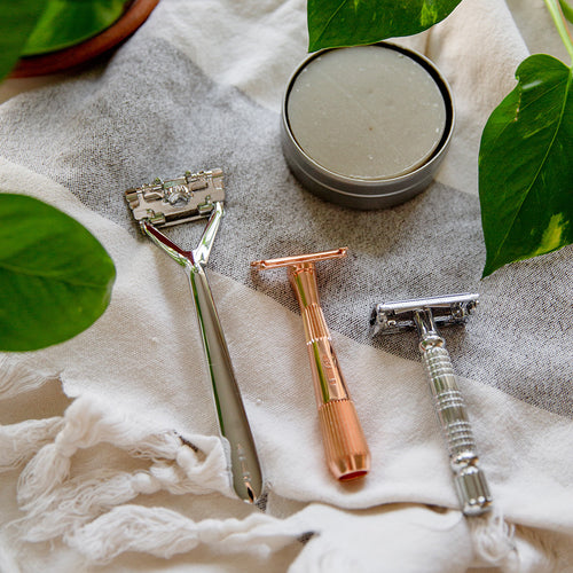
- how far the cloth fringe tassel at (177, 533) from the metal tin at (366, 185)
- 16.3 cm
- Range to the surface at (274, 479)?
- 37.4 cm
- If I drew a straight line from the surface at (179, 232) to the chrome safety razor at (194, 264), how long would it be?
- 2.2 cm
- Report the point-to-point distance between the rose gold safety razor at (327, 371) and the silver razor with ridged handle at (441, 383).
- 4.6 cm
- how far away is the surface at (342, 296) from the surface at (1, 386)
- 14.7 cm
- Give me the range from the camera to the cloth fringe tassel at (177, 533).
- 36.2 cm
